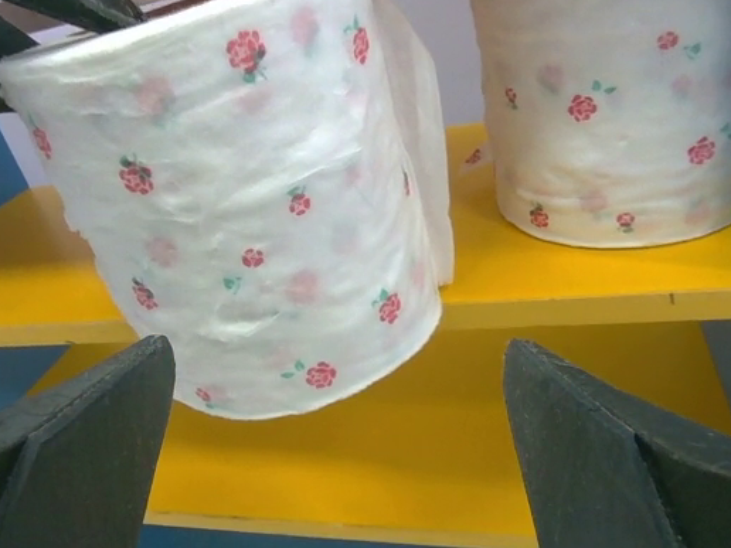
Which lies at a shorter distance from the camera: point column 599, row 80 or point column 531, row 381? Answer in JSON. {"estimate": "point column 531, row 381"}
Tell me the distance from the camera to point column 223, row 392. Give it in inches. No need to be exact. Answer in JSON. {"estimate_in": 7}
From where this photo was taken, how far away is point column 446, row 467 (inches)? No need to be exact. Answer in JSON. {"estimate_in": 13}
Quick sanity check: point column 509, row 2 more than 4.1 inches out from the camera? Answer in JSON. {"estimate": true}
Estimate the distance from the camera to point column 716, row 75. Give it in inches. No need to be exact. Answer in JSON. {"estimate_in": 8}
Estimate the distance that separates point column 446, row 467 and point column 223, row 392. Give it in inches. No need to be exact. Answer in JSON. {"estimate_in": 7}
camera to point column 394, row 244 distance pls
Give it in inches. No need to be exact. Answer in JSON. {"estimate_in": 7}
